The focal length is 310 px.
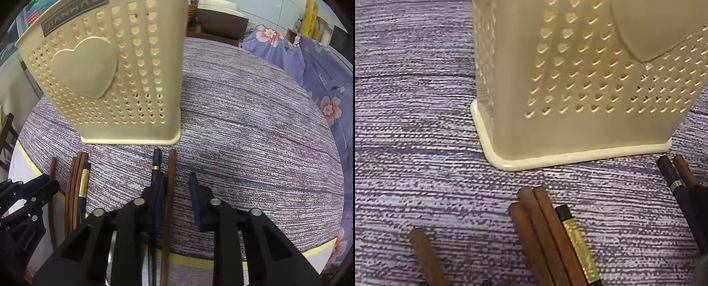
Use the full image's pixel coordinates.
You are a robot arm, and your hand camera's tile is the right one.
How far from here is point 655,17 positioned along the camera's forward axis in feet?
0.38

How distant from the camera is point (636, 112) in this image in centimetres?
16.4

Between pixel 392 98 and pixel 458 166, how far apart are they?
7.6 cm

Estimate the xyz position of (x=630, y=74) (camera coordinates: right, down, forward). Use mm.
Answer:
(48, -34, 140)

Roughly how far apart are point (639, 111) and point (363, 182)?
15.5 cm

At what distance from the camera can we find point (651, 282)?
5.27 inches

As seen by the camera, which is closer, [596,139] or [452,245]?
[452,245]

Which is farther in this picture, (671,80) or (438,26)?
(438,26)

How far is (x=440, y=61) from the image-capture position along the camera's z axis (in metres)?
0.23

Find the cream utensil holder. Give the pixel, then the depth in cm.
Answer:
[580,53], 12.3 cm

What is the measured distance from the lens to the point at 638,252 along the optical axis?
144 millimetres

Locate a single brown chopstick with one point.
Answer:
[440, 278]

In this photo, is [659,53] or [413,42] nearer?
[659,53]

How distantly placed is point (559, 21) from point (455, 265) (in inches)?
4.31

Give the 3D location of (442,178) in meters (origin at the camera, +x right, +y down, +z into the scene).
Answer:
(-0.046, 0.018, 0.155)

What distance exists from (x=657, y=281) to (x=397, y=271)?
127 mm

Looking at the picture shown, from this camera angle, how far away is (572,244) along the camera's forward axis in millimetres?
136

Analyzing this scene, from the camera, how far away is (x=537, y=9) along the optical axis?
102mm

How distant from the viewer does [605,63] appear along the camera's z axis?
0.13m
